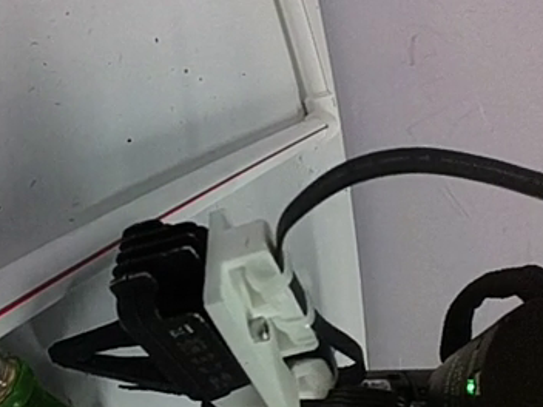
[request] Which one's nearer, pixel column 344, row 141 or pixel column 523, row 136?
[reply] pixel column 523, row 136
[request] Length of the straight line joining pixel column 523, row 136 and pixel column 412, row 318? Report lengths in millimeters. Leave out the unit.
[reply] 286
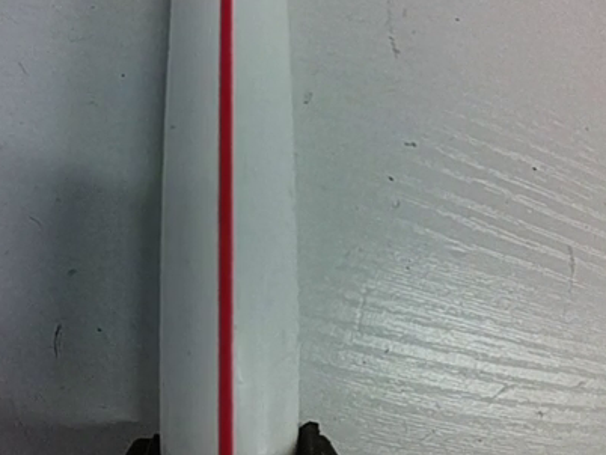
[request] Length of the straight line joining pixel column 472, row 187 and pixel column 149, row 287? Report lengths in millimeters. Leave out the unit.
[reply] 75
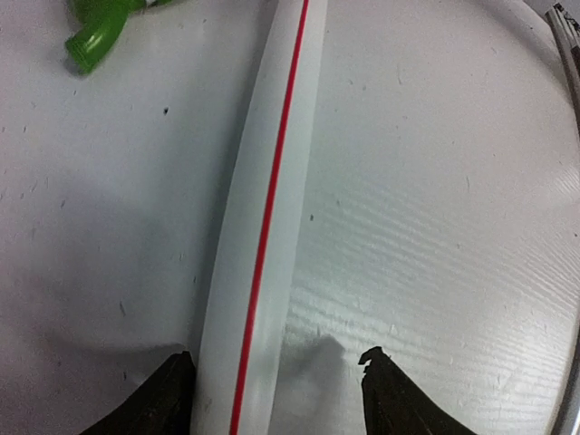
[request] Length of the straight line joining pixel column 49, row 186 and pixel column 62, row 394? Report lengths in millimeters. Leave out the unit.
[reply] 83
